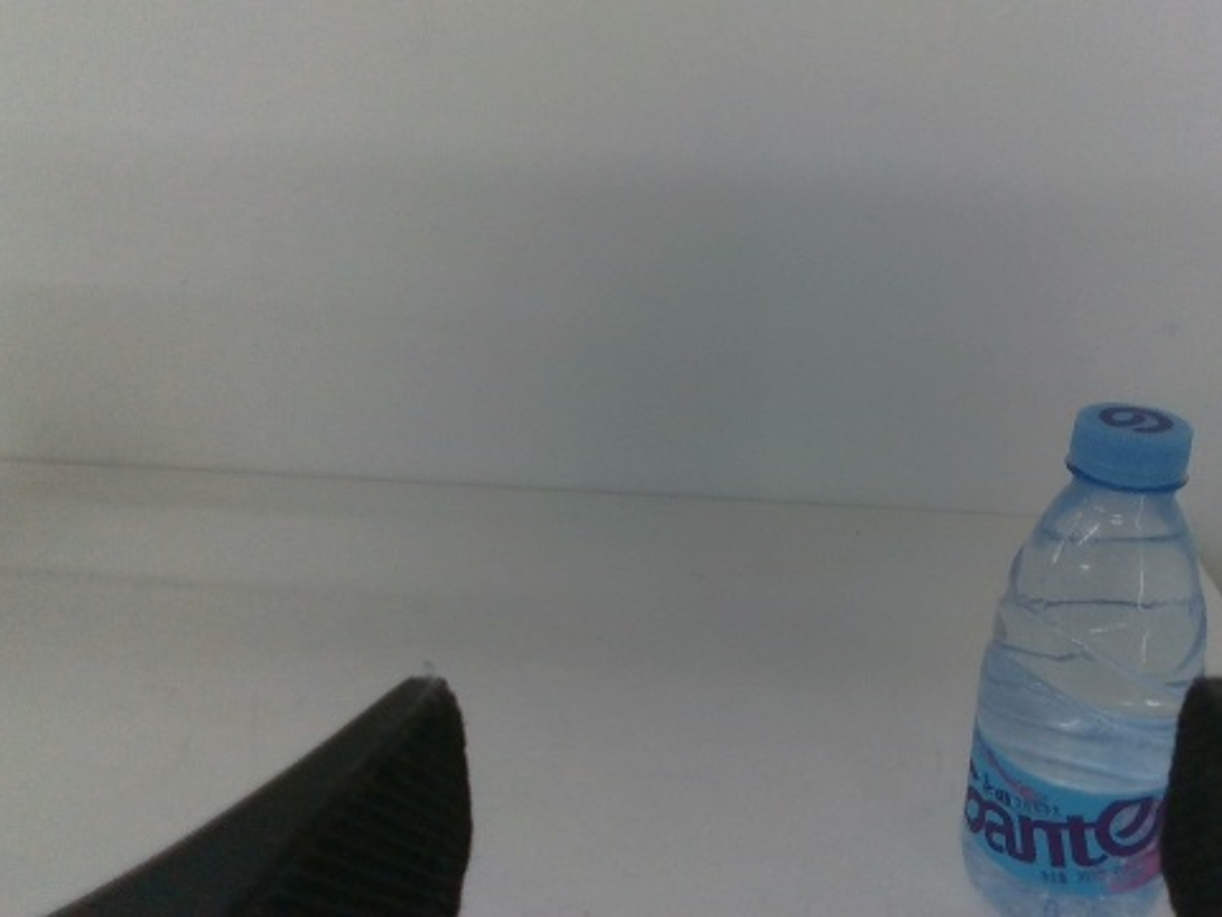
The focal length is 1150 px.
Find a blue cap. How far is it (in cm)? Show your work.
Pixel: (1129, 441)
Edge pixels: (1073, 438), (1186, 456)
Span in the image = √((1186 - 1073)² + (456 - 438)²) = 114 px
Actual span ≈ 2.9 cm
Distance from the camera = focal length · actual span / span in the image = 1150 · 2.9 / 114 = 29.3 cm
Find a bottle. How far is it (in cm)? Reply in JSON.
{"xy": [1095, 653], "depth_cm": 32.4}
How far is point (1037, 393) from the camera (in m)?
0.621
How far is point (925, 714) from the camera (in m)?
0.469
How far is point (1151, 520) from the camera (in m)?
0.316
